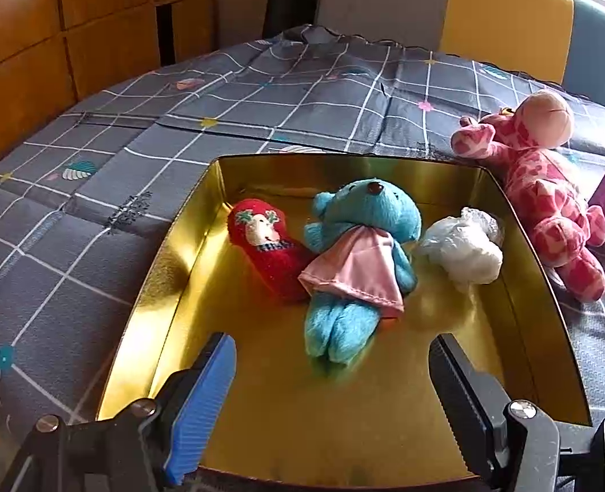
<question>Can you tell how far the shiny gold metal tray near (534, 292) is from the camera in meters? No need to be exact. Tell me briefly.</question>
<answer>Close to 0.22 m.</answer>
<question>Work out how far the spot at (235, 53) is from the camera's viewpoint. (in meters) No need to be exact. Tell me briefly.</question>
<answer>Approximately 0.75 m.</answer>
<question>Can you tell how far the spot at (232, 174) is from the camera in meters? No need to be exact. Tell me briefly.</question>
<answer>About 0.35 m from the camera.</answer>
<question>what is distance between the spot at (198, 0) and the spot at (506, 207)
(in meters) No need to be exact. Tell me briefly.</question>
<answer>Best guess: 1.29 m.</answer>
